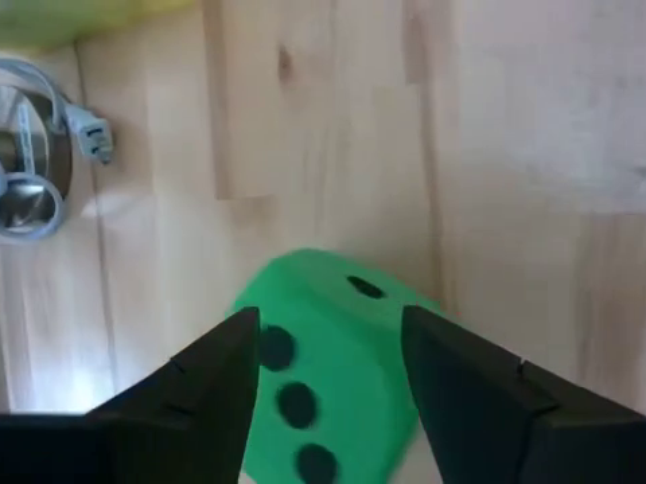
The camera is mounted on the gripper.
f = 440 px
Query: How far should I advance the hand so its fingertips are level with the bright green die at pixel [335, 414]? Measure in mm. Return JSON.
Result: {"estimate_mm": 14}
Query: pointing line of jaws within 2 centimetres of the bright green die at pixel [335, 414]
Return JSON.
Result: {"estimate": false}
